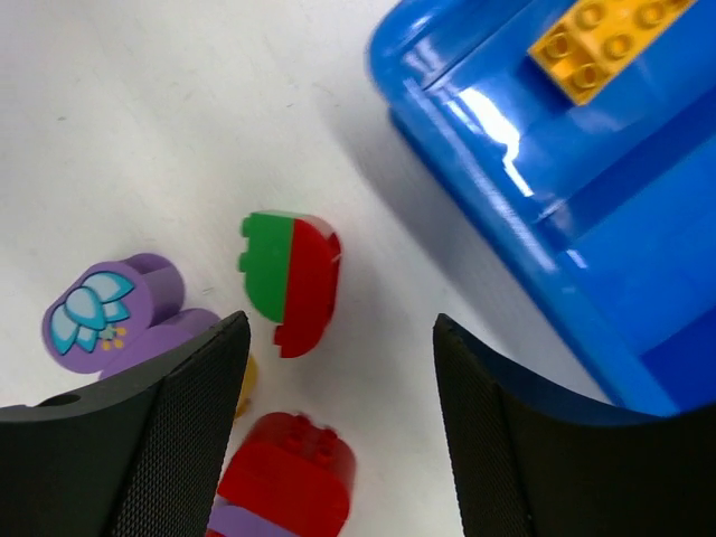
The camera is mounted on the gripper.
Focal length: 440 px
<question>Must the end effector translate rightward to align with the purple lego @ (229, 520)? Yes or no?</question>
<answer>no</answer>
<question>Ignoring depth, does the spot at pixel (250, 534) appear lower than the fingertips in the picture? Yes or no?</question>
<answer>yes</answer>
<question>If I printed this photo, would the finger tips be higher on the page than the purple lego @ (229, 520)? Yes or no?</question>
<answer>yes</answer>
